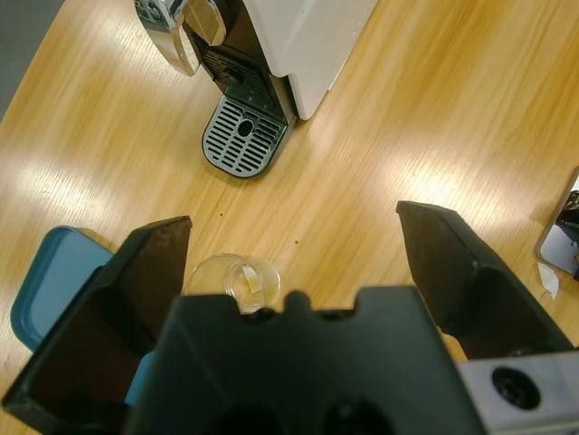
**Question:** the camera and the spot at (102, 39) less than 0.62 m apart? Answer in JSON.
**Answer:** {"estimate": true}

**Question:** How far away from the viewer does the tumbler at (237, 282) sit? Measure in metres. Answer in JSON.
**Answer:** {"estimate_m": 0.313}

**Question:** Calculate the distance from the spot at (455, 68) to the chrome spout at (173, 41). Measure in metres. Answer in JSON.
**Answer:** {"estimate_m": 0.283}

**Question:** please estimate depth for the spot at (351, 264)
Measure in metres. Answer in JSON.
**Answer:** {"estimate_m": 0.295}

